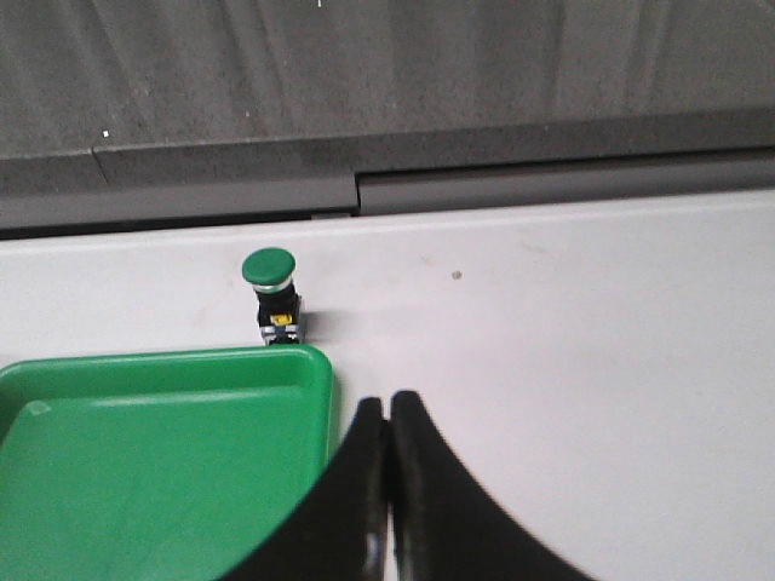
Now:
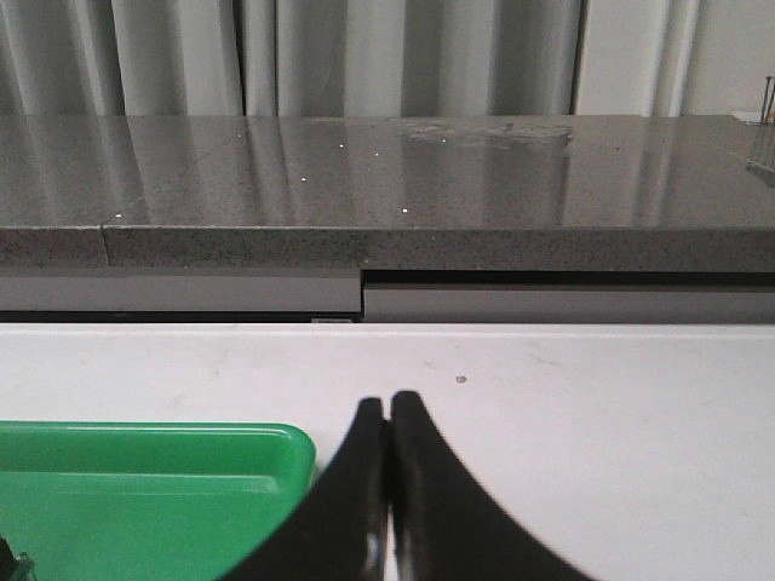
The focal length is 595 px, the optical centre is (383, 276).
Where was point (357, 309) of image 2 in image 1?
[355, 203]
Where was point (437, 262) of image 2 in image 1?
[429, 160]
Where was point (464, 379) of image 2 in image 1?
[459, 275]
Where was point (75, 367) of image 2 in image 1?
[99, 287]
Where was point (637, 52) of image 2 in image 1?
out of view
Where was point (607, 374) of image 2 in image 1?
[591, 261]
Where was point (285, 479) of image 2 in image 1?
[308, 388]
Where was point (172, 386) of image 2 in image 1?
[192, 302]
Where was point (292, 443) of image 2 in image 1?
[311, 361]
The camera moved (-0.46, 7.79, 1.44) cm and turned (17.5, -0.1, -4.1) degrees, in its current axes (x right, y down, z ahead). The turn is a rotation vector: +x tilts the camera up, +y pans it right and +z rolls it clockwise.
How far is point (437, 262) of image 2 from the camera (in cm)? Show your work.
Match in image 1: (429, 160)
Lens distortion: small
Without the rotation = (429, 160) rotated by (-17.5, 0.1, 4.1) degrees = (431, 347)
Parallax in y = 347 − 262 = 85 px
Pixels from centre = 347 − 276 = 71 px
Depth = (focal length × move down − pixels from centre × move ahead) ÷ parallax = (595 × 7.79 − 71 × 1.44) ÷ 85 = (4635.05 − 102.24) ÷ 85 = 4532.81 ÷ 85 = 53.3 cm
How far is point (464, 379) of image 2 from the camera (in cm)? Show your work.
Match in image 1: (459, 275)
Lens distortion: small
Without the rotation = (459, 275) rotated by (-17.5, 0.1, 4.1) degrees = (457, 468)
Parallax in y = 468 − 379 = 89 px
Pixels from centre = 468 − 276 = 192 px
Depth = (focal length × move down − pixels from centre × move ahead) ÷ parallax = (595 × 7.79 − 192 × 1.44) ÷ 89 = (4635.05 − 276.48) ÷ 89 = 4358.57 ÷ 89 = 49.0 cm
